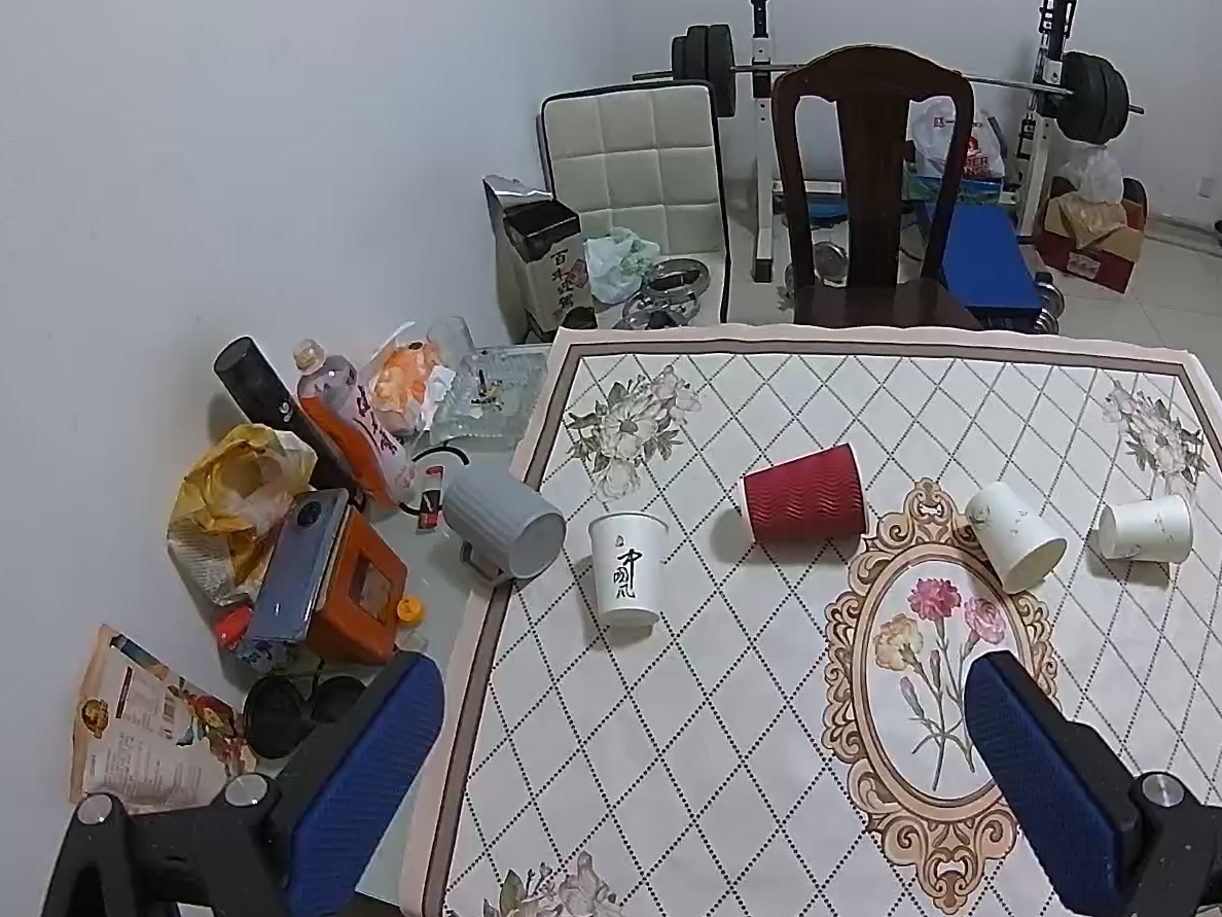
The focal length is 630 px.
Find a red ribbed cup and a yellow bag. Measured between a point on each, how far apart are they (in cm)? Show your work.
Red ribbed cup: at (807, 498), depth ~ 54.3 cm
Yellow bag: at (230, 507), depth ~ 47.9 cm
Difference across the image ~ 53.9 cm
Depth difference = 54.3 - 47.9 = 6.4 cm
Distance = sqrt(difference across the image**2 + depth difference**2) = sqrt(53.9**2 + 6.4**2) = 54.3 cm
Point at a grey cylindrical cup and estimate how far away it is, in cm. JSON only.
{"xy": [504, 526], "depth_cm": 54.8}
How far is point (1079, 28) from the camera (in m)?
1.55
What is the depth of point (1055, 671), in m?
0.48
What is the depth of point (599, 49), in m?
1.62
